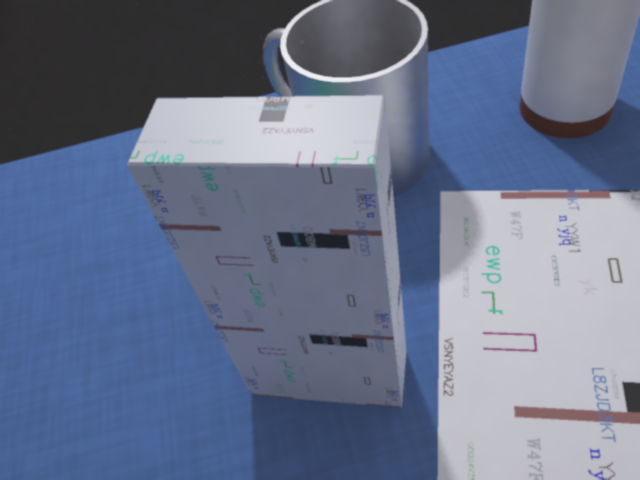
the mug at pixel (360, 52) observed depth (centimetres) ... 44.6
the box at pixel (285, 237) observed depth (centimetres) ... 24.0
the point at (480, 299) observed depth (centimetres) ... 38.3
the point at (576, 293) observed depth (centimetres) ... 37.6
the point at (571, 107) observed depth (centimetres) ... 43.0
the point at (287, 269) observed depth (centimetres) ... 25.7
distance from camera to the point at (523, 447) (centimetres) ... 32.7
